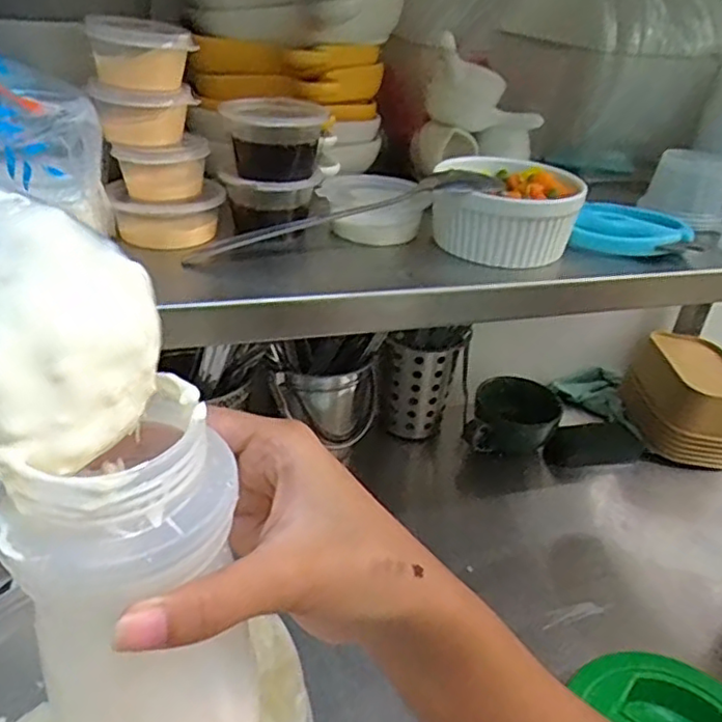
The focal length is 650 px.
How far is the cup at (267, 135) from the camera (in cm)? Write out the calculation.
Edges: (219, 114), (329, 114)
Real size ≈ 6.7 cm
Size in the image = 329 − 219 = 110 px
Depth = focal length × real size ÷ size in the image = 650 × 6.7 ÷ 110 = 39.6 cm
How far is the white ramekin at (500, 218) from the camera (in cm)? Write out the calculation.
Edges: (431, 204), (583, 204)
Real size ≈ 10.1 cm
Size in the image = 583 − 431 = 152 px
Depth = focal length × real size ÷ size in the image = 650 × 10.1 ÷ 152 = 43.2 cm
